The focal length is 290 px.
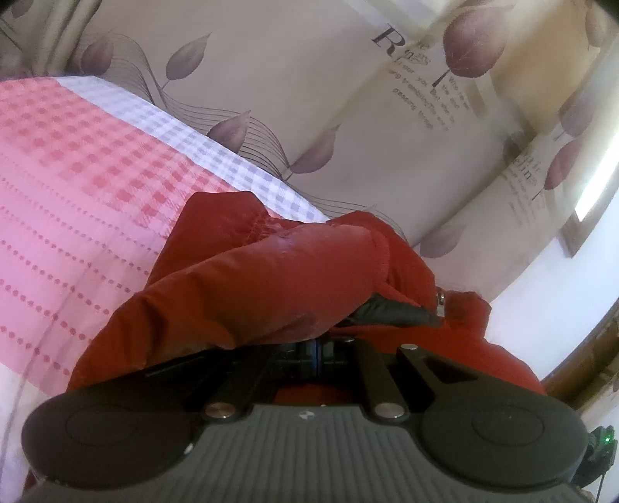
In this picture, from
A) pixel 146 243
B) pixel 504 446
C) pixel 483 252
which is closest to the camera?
pixel 504 446

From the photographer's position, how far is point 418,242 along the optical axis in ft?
1.565

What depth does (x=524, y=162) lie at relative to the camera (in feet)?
1.139

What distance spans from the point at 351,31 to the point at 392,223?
313 mm

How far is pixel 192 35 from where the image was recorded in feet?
1.023

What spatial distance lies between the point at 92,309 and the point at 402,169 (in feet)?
1.339

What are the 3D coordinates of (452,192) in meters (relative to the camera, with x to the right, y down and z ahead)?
(0.234, -0.107, 0.417)

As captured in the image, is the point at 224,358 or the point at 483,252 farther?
the point at 483,252

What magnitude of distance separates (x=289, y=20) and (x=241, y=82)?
119 millimetres

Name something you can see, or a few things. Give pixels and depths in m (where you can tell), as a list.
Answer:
- leaf-print curtain (310, 97): 0.370 m
- pink checked bedspread (77, 163): 0.171 m
- metal snap (440, 298)

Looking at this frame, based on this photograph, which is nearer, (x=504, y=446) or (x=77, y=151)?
(x=504, y=446)

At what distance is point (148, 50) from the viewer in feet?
1.026

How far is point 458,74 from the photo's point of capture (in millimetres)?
284

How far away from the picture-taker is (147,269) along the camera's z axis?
0.160 m

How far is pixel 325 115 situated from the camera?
14.99 inches

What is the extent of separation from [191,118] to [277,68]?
15.3 cm

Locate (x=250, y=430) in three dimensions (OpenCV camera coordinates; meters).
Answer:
(-0.012, 0.036, 0.052)

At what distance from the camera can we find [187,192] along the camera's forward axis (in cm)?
25.4
